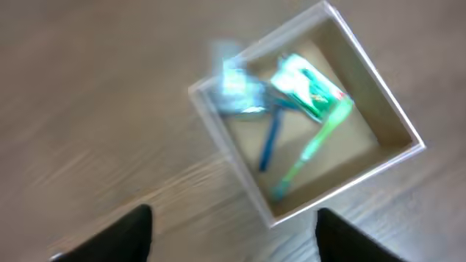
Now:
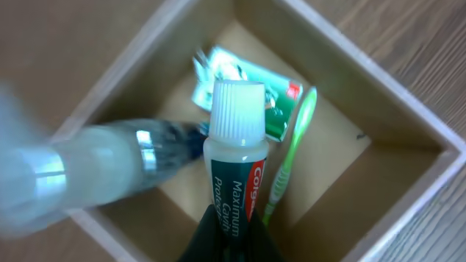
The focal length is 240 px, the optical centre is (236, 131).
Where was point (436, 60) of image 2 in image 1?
[438, 104]
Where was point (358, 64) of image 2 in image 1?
[379, 83]
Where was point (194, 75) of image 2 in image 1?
[276, 64]
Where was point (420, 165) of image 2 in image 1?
[397, 149]
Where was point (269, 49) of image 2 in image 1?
[329, 64]
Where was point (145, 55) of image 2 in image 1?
[267, 46]
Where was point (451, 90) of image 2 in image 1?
[441, 126]
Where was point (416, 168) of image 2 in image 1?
[395, 150]
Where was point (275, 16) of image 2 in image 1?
[342, 46]
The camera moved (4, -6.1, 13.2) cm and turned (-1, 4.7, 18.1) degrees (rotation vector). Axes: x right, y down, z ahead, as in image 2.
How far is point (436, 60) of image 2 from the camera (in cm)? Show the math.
In image 1: (438, 104)
Lens distortion: small
Corrected for the turn = (438, 104) rotated by (1, -4.7, -18.1) degrees = (390, 46)
Parallax in x = 390 − 436 = -46 px
Pixels from centre = 390 − 236 = 154 px
Depth = (focal length × move right − pixels from centre × move ahead) / parallax = (240 × 4 − 154 × 13.2) / (-46) = (960 − 2032.8) / (-46) = -1072.8 / (-46) = 23.3 cm
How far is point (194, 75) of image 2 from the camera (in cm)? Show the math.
In image 1: (276, 64)
Lens distortion: small
Corrected for the turn = (276, 64) rotated by (1, -4.7, -18.1) degrees = (233, 54)
Parallax in x = 233 − 194 = 39 px
Pixels from centre = 233 − 236 = -3 px
Depth = (focal length × move right − pixels from centre × move ahead) / parallax = (240 × 4 − (-3) × 13.2) / 39 = (960 − (-39.6)) / 39 = 999.6 / 39 = 25.6 cm
